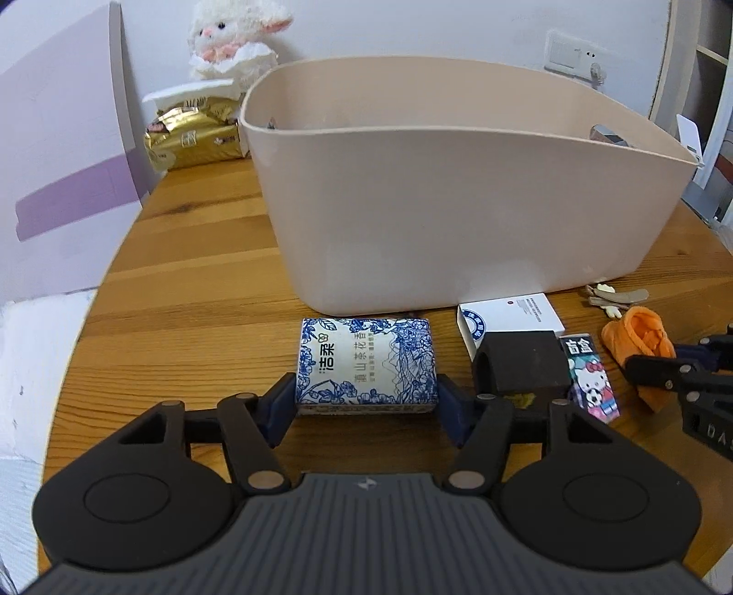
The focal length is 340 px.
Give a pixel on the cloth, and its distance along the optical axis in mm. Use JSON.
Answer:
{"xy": [641, 338], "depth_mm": 156}

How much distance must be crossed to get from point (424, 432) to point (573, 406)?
8.3 cm

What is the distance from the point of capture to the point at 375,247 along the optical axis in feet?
0.493

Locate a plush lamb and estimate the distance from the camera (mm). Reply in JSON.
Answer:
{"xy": [233, 36], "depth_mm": 336}

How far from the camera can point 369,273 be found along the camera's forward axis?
165 mm

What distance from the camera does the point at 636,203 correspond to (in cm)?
14.4

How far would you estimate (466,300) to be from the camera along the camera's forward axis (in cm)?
19.0

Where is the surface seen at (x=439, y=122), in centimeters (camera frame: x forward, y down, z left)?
(29.0, -16.8, -6.8)

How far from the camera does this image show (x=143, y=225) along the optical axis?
0.932 ft

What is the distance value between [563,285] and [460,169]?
0.417 ft

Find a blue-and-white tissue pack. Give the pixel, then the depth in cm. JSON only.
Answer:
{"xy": [367, 361], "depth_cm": 14.5}

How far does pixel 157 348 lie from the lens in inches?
7.39

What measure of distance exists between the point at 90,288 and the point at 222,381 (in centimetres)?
66.3

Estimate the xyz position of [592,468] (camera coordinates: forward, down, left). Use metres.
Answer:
(0.055, 0.036, -0.048)

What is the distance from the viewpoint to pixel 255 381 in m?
0.175

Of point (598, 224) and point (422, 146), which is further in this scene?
point (598, 224)

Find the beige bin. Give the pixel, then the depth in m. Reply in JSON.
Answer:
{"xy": [457, 205], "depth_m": 0.134}

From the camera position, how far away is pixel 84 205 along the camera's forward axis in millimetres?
453

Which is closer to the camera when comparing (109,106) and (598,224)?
(598,224)

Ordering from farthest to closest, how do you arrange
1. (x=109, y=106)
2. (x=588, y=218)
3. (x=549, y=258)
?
(x=109, y=106) > (x=549, y=258) > (x=588, y=218)

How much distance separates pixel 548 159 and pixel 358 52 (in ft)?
1.694
